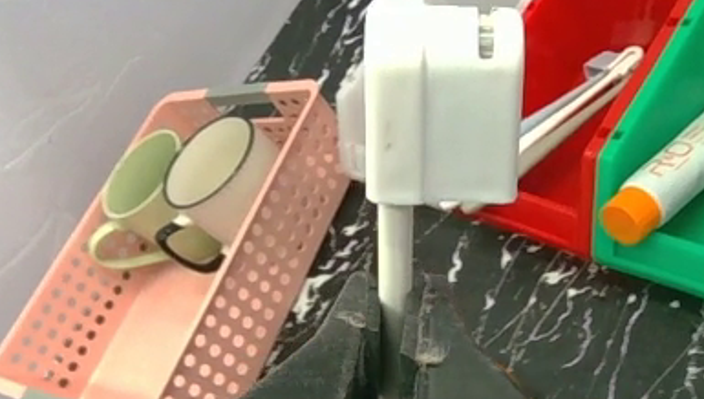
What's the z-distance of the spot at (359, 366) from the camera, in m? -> Roughly 0.098 metres
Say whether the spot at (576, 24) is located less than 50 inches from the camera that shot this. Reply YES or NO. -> YES
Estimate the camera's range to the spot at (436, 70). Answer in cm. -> Roughly 10.2 centimetres
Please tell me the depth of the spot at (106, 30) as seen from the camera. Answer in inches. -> Roughly 30.4 inches
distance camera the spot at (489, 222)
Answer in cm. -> Roughly 52.6 centimetres
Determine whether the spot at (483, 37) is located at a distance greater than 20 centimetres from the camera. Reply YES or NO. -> NO
